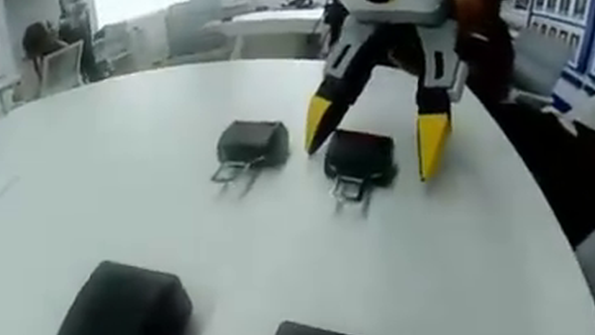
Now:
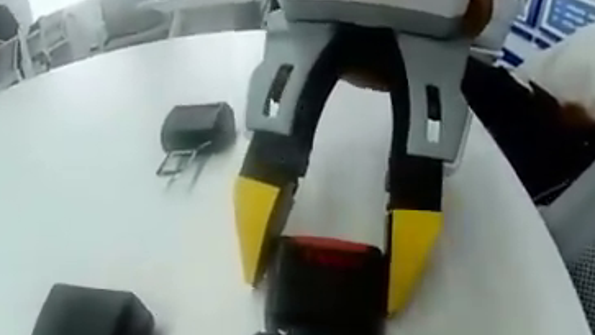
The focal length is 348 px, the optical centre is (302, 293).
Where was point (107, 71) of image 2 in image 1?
[169, 83]
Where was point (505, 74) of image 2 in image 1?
[553, 120]
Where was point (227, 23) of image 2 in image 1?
[287, 51]
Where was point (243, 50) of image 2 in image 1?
[301, 77]
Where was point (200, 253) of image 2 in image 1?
[243, 255]
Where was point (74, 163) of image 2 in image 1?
[131, 163]
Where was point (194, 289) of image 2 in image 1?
[233, 286]
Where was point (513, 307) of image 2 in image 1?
out of view
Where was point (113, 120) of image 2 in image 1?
[172, 129]
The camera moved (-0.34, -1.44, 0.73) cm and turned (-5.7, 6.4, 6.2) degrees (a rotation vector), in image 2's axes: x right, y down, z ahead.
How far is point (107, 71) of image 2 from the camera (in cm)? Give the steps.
Match in image 1: (169, 83)
Lens distortion: too large to triangulate
Depth by eye ≈ 39.9 cm
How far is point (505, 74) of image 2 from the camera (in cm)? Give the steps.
Match in image 1: (553, 120)
Lens distortion: too large to triangulate
Depth by eye ≈ 77.4 cm
